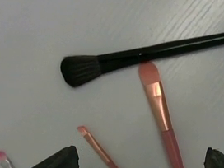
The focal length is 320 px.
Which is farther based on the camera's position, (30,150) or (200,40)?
(30,150)

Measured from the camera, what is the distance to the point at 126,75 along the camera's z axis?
26.6 centimetres

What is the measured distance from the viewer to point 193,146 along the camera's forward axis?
0.256m

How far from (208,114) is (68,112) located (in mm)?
115

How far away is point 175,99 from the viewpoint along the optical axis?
0.850 feet

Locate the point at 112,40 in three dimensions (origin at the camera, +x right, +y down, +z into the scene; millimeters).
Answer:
(1, -35, 269)

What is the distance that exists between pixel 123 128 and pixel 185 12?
0.351ft

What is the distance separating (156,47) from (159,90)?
3.5cm

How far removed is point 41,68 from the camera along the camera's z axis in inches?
10.93

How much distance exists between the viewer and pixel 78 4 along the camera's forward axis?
0.899 feet

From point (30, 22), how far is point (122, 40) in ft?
0.254

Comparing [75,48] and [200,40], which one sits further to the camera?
[75,48]

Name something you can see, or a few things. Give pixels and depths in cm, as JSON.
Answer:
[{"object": "black brush", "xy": [160, 53], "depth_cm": 25.7}]

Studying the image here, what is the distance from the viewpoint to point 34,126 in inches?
10.93

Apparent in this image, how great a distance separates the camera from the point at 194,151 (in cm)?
25.6

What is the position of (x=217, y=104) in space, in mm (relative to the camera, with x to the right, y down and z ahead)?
(86, 16, 254)

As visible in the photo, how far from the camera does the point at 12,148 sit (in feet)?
0.920
